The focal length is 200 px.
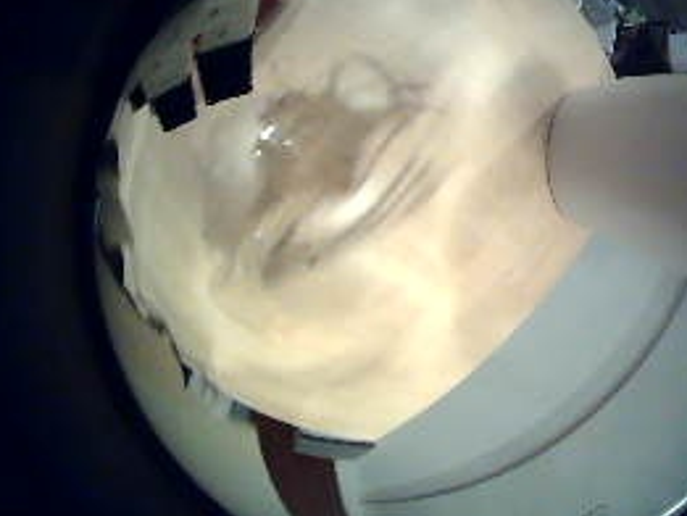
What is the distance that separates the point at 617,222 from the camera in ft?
0.14

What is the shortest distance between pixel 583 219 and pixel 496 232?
89 millimetres

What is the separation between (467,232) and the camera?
0.466 ft

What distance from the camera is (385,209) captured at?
0.473ft

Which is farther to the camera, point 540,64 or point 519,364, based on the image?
point 519,364

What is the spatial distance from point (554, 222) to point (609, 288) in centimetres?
53.4

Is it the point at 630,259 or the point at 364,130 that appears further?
the point at 630,259

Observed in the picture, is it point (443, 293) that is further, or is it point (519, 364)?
point (519, 364)

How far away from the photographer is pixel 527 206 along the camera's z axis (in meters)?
0.12

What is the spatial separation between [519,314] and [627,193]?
0.655ft

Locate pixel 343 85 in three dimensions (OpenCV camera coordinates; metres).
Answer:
(-0.014, -0.112, 0.112)

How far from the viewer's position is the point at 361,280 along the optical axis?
0.17 meters

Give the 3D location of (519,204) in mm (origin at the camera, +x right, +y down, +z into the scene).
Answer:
(150, -47, 121)

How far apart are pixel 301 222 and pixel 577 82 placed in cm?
30.1

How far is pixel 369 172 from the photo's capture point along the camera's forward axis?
13.4 cm

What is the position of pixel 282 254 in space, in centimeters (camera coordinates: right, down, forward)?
(-5.0, -0.2, 17.4)

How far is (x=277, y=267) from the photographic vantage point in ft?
0.59

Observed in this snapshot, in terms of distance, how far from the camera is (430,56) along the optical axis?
0.09 meters

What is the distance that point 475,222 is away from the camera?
13.7 cm

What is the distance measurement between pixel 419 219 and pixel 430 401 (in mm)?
308

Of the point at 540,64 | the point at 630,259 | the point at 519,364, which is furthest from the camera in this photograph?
the point at 519,364

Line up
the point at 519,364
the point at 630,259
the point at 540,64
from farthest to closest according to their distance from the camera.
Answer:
the point at 519,364
the point at 630,259
the point at 540,64

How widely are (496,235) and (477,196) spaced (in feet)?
0.15
